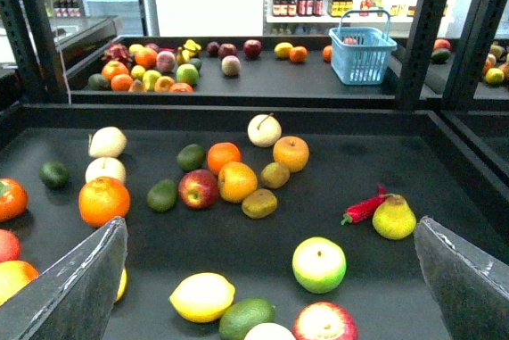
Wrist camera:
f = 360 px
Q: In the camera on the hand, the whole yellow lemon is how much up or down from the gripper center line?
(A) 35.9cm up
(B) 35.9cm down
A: B
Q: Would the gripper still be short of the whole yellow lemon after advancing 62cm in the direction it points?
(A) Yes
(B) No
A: B
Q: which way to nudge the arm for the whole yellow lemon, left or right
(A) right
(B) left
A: B
